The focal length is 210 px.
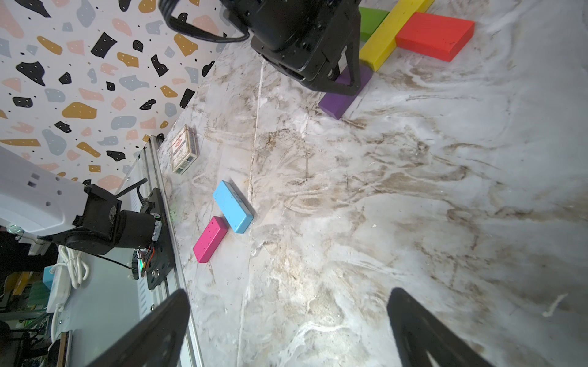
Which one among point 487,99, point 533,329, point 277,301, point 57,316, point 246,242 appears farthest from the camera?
point 57,316

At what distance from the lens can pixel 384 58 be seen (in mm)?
233

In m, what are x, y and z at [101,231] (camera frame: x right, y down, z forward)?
(-0.297, 0.073, 0.324)

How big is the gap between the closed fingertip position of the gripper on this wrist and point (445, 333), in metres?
0.058

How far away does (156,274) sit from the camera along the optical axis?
35.3 centimetres

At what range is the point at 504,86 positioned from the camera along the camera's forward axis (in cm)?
16.8

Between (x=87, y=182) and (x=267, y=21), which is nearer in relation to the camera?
(x=267, y=21)

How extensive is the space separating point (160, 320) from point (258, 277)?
0.185m

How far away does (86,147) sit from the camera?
53.9cm

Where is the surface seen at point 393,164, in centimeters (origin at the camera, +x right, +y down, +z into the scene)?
(10.0, -1.5, 19.9)

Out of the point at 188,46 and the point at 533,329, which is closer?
the point at 533,329

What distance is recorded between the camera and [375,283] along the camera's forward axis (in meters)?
0.180

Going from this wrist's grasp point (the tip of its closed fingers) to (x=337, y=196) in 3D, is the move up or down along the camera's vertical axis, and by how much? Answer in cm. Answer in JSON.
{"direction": "up", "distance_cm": 3.6}

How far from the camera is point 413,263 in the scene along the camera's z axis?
168 millimetres

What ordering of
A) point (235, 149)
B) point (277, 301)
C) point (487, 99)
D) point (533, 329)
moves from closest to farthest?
point (533, 329), point (487, 99), point (277, 301), point (235, 149)

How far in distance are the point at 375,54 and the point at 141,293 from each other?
52.0 cm

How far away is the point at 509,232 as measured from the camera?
0.143 meters

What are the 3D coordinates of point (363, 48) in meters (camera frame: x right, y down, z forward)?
(0.087, -0.146, 0.242)

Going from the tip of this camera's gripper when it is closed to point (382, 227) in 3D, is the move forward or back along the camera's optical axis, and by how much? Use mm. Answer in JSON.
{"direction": "forward", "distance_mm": 93}

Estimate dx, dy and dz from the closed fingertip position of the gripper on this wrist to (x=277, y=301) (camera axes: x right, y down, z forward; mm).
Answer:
(-15, 72, 132)

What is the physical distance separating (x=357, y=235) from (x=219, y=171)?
0.254 meters

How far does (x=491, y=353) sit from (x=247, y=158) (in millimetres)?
307

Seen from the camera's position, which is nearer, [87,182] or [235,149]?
[235,149]

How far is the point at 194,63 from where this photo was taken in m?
0.556

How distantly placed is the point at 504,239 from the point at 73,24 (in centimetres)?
72.8

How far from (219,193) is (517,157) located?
1.060 feet

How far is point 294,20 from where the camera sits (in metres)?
0.153
